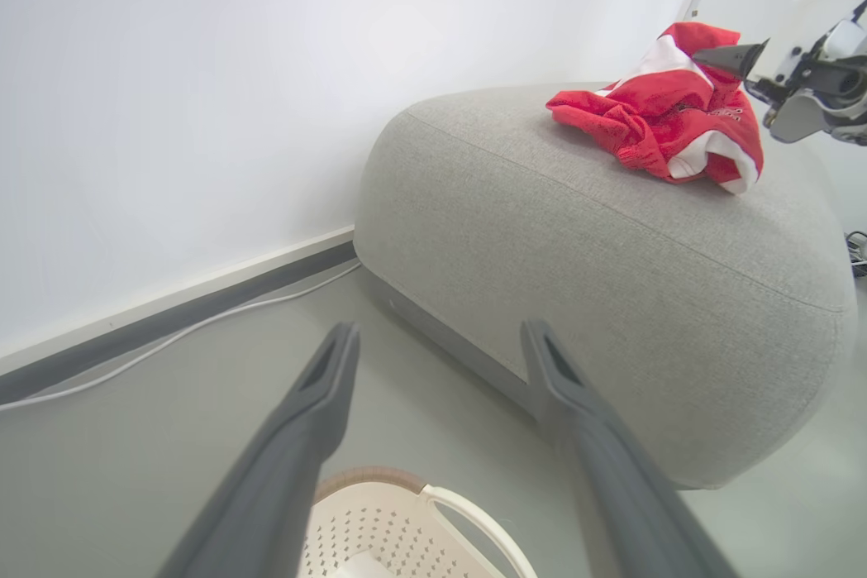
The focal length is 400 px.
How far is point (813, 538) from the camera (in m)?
0.537
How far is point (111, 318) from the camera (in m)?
0.492
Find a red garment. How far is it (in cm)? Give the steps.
Location: (663, 120)
Opposite edges: (648, 173), (675, 23)
Span in pixels = sqrt((675 - 648)^2 + (173 - 23)^2) = 152 px
Physical span: about 15.0 cm
Depth = focal length * physical span / span in pixels = 400 * 15.0 / 152 = 39.5 cm
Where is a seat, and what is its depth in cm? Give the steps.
Location: (578, 260)
Opposite edges: (386, 126), (842, 372)
Span in pixels = sqrt((842 - 386)^2 + (372 - 126)^2) = 518 px
Physical span: about 53.8 cm
Depth = focal length * physical span / span in pixels = 400 * 53.8 / 518 = 41.5 cm
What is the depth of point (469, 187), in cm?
44.3
